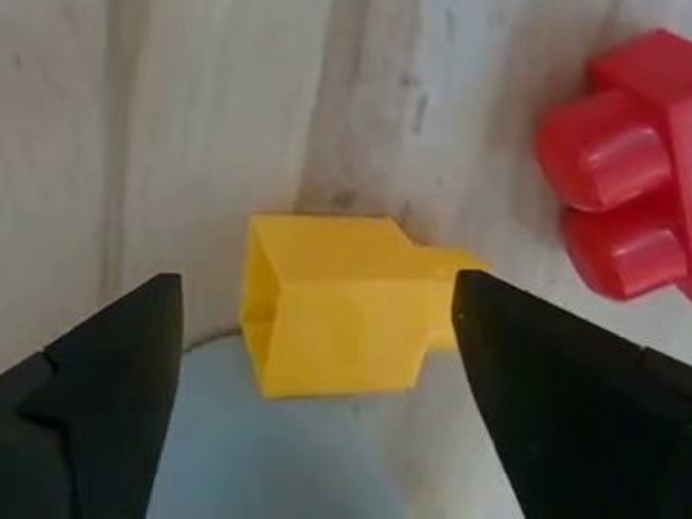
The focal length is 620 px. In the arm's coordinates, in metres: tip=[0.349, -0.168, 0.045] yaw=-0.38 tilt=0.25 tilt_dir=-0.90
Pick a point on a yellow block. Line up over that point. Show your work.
Yellow block: pixel (338, 307)
Where the gripper would land: (257, 178)
Error right in the image: about 0.011 m
Error up in the image: about -0.017 m
Image right, in the arm's axes = (cos(yaw), sin(yaw)) = (cos(-0.38), sin(-0.38)) = (0.929, -0.371)
Image up, in the arm's axes = (-sin(yaw), cos(yaw)) = (0.371, 0.929)
Move = error right * image right + error up * image up = 0.011 * (0.929, -0.371) + (-0.017) * (0.371, 0.929) = (0.004, -0.020) m
Target = tip + move = (0.349, -0.168) + (0.004, -0.020) = (0.353, -0.188) m
Distance to move = sqrt(0.004^2 + (-0.020)^2) = 0.02040 m
Lined up to begin with (within 0.02 m)? 0.02040 >= 0.02, so no
